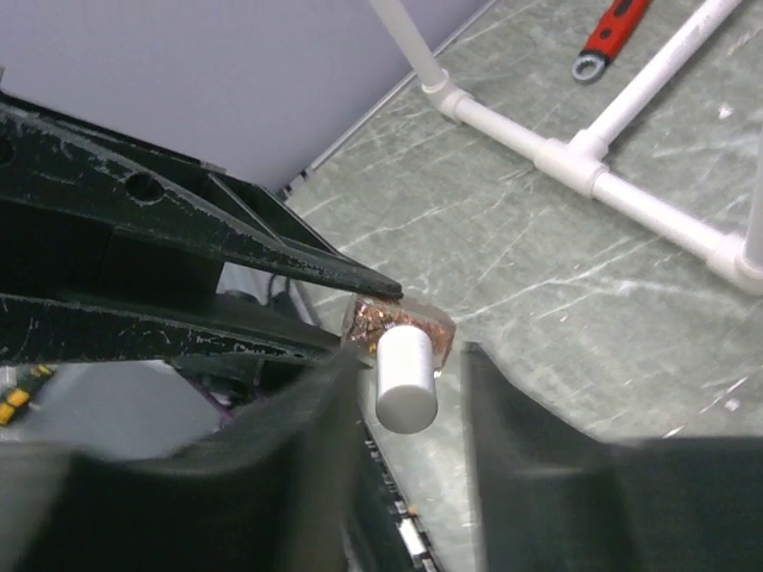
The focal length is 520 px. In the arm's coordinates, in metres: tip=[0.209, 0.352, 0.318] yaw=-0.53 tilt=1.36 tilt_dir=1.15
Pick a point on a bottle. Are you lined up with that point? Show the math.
Bottle: pixel (402, 330)
Going straight down, the gripper lands at: (411, 348)
Gap right in the picture ≈ -0.002 m
Gap up in the picture ≈ 0.005 m
Picture right, in the arm's axes = (cos(yaw), sin(yaw)) = (cos(-0.53), sin(-0.53)) = (0.863, -0.506)
Picture up, in the arm's axes = (-sin(yaw), cos(yaw)) = (0.506, 0.863)
Move = gap right × picture right + gap up × picture up = -0.002 × (0.863, -0.506) + 0.005 × (0.506, 0.863) = (0.001, 0.005) m
Target = tip + move = (0.209, 0.352) + (0.001, 0.005) = (0.210, 0.357) m
Length of the move = √(0.001² + 0.005²) = 0.005 m
Lined up (within 0.02 m)? 0.005 < 0.02, so yes
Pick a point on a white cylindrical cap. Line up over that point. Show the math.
White cylindrical cap: pixel (405, 380)
Going straight down, the gripper lands at: (411, 348)
Gap right in the picture ≈ 0.005 m
Gap up in the picture ≈ -0.013 m
Picture right, in the arm's axes = (cos(yaw), sin(yaw)) = (cos(-0.53), sin(-0.53)) = (0.863, -0.506)
Picture up, in the arm's axes = (-sin(yaw), cos(yaw)) = (0.506, 0.863)
Move = gap right × picture right + gap up × picture up = 0.005 × (0.863, -0.506) + (-0.013) × (0.506, 0.863) = (-0.002, -0.014) m
Target = tip + move = (0.209, 0.352) + (-0.002, -0.014) = (0.207, 0.338) m
Length of the move = √((-0.002)² + (-0.014)²) = 0.014 m
Lined up before the move (within 0.02 m)? 0.014 < 0.02, so yes
